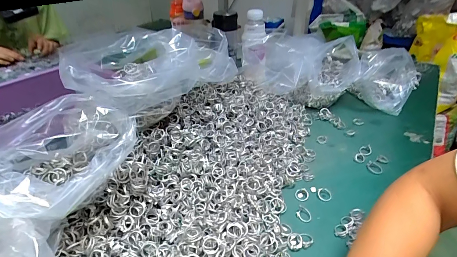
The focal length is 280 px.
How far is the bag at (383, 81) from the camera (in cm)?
66.6
